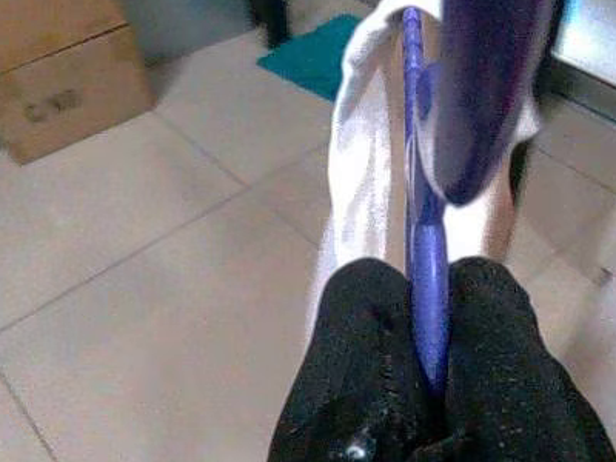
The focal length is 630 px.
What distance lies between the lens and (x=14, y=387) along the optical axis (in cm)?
97.4

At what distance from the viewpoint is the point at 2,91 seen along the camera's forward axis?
1.19 m

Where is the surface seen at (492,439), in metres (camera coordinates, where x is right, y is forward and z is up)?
(0.018, 0.059, -0.021)

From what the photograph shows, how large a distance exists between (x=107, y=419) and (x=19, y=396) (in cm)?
14.0

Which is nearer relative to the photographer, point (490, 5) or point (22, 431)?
point (490, 5)

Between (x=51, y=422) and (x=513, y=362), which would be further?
(x=51, y=422)

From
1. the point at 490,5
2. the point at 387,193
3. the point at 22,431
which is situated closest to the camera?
the point at 490,5

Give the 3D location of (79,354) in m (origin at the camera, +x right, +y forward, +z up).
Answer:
(-0.352, 1.007, -0.193)

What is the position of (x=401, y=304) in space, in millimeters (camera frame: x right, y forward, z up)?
(12, 77, -9)

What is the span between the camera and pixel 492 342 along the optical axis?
70 millimetres

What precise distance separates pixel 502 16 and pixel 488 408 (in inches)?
1.59

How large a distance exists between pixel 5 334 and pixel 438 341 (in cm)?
108.5

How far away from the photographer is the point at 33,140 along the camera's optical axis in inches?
50.34

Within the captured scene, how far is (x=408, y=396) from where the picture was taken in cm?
6.4

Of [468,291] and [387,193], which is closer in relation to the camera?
[468,291]

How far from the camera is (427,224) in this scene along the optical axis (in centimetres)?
8.1

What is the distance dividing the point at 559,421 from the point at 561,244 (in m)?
1.07

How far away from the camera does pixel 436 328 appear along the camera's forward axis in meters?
0.07

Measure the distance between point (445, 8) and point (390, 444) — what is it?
0.04 metres

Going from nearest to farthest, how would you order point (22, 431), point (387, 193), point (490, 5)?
point (490, 5)
point (387, 193)
point (22, 431)

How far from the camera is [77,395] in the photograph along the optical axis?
966 mm

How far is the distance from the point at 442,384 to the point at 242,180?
1.18m

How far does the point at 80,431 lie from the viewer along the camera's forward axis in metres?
0.93
